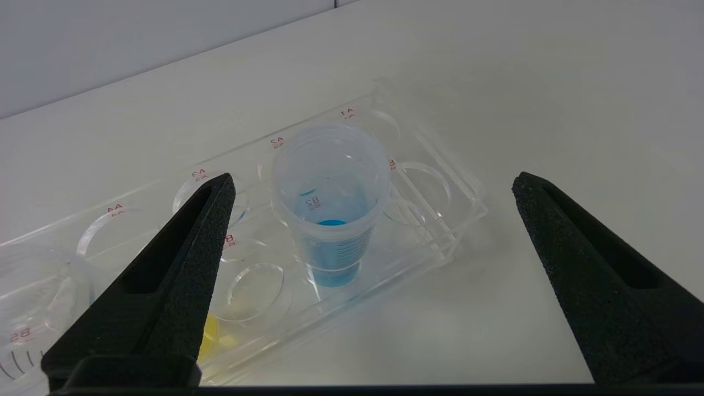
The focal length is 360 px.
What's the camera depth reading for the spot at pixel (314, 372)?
18.0 cm
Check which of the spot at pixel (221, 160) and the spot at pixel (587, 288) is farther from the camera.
the spot at pixel (221, 160)
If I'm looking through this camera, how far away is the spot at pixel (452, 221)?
22.5 cm
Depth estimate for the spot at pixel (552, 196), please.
10.3 cm
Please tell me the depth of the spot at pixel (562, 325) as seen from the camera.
19.1 cm
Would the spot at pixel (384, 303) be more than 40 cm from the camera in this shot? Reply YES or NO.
NO
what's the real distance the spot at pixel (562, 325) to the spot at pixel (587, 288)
13.2 cm
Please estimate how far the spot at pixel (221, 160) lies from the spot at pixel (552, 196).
21.2 cm
